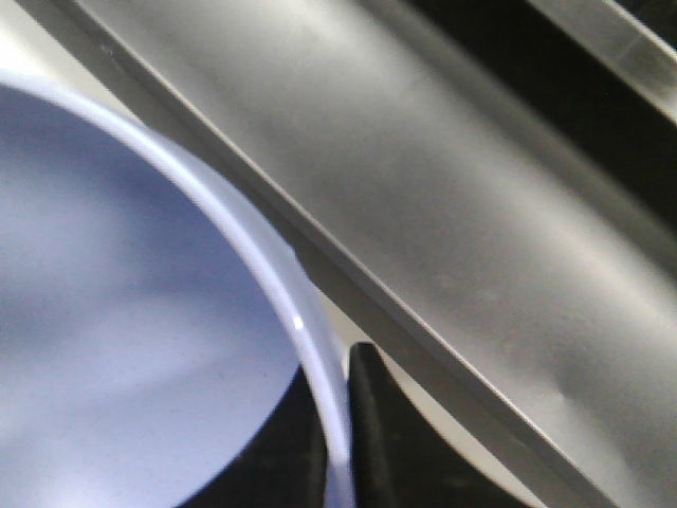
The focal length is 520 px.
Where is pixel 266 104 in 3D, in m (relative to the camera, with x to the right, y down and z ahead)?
(-0.031, -0.057, 0.213)

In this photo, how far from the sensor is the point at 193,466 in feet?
0.486

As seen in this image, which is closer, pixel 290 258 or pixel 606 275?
pixel 290 258

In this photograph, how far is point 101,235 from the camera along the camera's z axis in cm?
15.3

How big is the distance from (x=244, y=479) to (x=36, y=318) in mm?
125

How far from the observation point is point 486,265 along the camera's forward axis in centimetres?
21.6

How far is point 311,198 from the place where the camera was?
0.687ft

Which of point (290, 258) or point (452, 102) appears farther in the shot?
point (452, 102)

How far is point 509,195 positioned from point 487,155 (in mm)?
20

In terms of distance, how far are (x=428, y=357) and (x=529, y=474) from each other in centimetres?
6.1

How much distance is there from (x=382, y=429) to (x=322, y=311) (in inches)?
5.52

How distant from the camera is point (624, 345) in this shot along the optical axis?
0.215 metres

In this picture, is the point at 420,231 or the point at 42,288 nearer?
the point at 42,288

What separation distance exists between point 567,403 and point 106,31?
0.773ft

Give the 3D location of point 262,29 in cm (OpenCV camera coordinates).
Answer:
(-3.3, -8.9, 21.7)

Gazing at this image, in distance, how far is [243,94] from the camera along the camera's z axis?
21.2 cm

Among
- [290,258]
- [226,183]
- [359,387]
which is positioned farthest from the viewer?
[226,183]

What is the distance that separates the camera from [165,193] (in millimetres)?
142

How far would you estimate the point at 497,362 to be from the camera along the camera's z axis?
208mm

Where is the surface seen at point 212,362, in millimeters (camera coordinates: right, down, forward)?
(-38, 35, 151)

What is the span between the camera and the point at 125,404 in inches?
6.05

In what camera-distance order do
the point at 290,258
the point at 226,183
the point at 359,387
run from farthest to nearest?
the point at 226,183 → the point at 290,258 → the point at 359,387

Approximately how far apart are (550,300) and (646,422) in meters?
0.059
